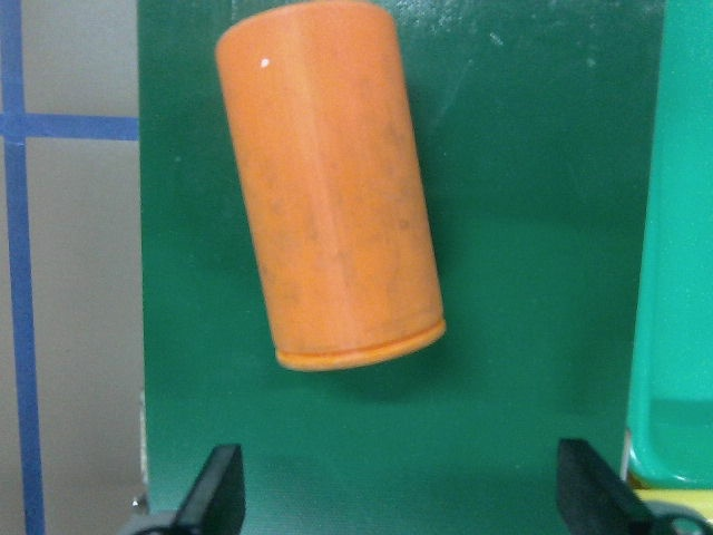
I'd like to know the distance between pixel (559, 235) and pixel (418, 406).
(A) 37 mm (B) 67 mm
B
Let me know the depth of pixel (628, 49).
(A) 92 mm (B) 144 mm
B
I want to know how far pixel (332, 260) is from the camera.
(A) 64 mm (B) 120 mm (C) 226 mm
B
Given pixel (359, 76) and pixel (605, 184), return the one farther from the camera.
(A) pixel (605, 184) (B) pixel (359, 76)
A
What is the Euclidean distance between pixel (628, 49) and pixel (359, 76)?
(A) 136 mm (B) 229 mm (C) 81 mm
C
